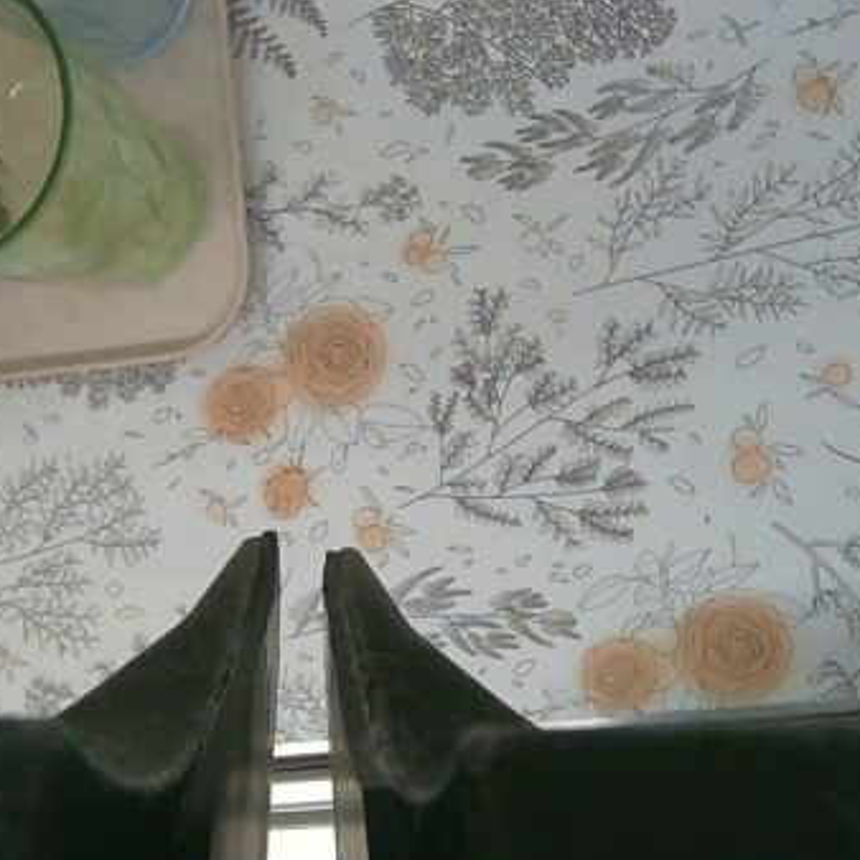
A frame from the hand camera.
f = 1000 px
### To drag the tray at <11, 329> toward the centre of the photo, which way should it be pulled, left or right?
right

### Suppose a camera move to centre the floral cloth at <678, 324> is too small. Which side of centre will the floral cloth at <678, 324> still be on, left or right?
right

